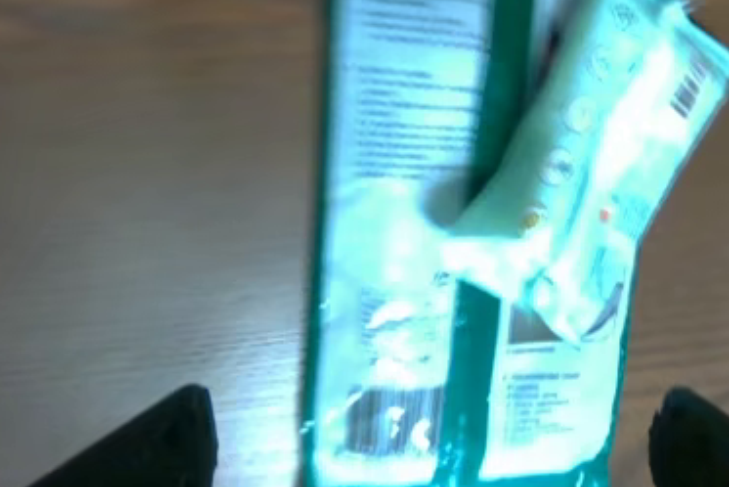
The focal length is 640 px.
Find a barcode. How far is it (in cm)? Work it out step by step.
Location: (395, 413)
Edge pixels: (346, 423), (438, 421)
Apparent size = √((438 − 346)² + (423 − 421)²) = 92 px
True size ≈ 3.6 cm
Depth = focal length × true size / apparent size = 640 × 3.6 / 92 = 25.0 cm
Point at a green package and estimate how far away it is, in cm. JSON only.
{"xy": [456, 392], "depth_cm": 24.9}
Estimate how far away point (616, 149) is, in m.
0.23
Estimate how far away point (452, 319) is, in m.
0.24
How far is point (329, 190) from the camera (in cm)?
22.5
